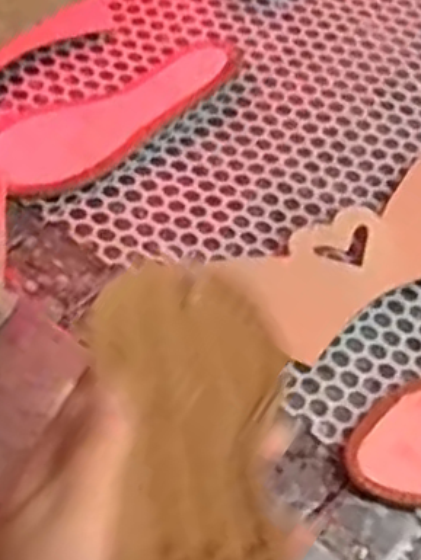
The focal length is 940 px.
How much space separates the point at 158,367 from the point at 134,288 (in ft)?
0.180

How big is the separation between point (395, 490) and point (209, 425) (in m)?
0.205

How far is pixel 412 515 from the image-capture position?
1.716 ft

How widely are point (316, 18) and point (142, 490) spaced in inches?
21.69

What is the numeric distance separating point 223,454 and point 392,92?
46.3cm

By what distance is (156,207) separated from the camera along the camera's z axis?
64.6 centimetres

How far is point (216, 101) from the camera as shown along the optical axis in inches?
28.12

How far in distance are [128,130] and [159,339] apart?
1.068 ft

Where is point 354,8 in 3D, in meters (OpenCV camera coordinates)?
(0.116, -0.215, 0.798)

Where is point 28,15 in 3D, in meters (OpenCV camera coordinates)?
(-0.096, -0.138, 0.526)

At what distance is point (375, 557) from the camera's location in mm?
505

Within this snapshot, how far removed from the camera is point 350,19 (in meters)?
0.788

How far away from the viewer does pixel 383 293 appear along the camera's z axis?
24.28 inches

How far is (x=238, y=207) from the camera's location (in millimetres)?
654

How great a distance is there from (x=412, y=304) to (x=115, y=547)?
0.370 meters

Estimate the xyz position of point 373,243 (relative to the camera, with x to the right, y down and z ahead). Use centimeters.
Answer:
(10.9, -2.3, 63.8)

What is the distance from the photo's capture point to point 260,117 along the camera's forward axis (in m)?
0.709

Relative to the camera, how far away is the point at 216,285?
1.465 ft
